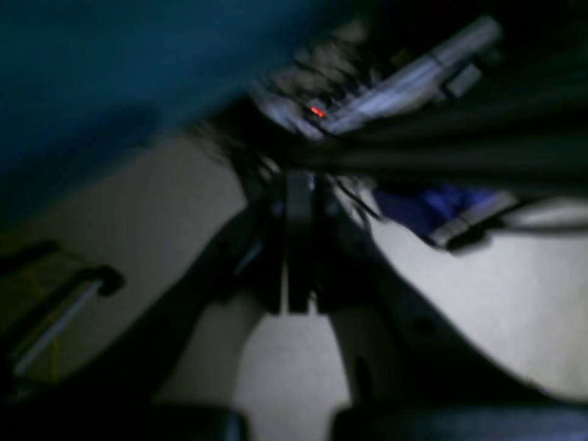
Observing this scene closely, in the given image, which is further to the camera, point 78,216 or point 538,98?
point 78,216

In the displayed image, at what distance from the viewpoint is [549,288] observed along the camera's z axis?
47.21 inches

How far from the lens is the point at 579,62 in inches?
5.98

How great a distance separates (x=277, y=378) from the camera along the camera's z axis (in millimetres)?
1033

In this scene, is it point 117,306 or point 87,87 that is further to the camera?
point 117,306

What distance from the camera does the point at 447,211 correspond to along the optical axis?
0.29m

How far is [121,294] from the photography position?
3.127ft

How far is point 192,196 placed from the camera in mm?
947

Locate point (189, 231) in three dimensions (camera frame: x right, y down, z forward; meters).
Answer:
(-0.299, 0.033, 0.959)

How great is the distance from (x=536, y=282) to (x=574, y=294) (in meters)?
0.19

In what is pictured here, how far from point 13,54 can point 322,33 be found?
152 millimetres

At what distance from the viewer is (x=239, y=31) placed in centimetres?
16.9

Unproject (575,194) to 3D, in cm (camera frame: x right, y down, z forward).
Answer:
(14.4, -1.3, 16.7)

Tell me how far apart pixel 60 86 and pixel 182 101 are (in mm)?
55

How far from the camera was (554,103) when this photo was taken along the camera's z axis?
0.508 ft

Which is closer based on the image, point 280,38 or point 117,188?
point 280,38

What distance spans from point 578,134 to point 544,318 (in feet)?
4.59

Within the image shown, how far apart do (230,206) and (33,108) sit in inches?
31.62

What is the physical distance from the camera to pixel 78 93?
6.36 inches

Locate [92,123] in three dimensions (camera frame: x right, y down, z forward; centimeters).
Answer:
(-10.0, -4.8, 16.6)

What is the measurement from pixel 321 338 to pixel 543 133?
38.19 inches
